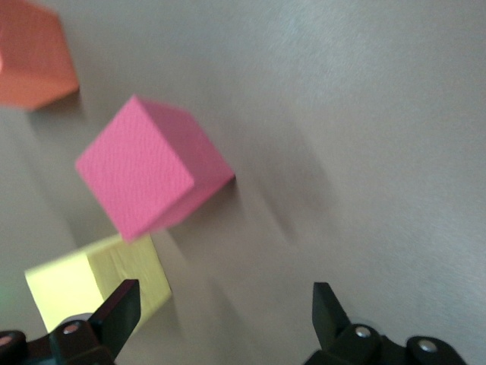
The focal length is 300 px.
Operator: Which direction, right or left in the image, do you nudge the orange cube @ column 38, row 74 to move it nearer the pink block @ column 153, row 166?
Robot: Right
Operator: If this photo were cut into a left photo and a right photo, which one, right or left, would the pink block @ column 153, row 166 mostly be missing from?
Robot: Right
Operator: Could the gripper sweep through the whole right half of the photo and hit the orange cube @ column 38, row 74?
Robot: No
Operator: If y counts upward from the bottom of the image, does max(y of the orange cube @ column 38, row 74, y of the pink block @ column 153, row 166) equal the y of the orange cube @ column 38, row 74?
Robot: Yes
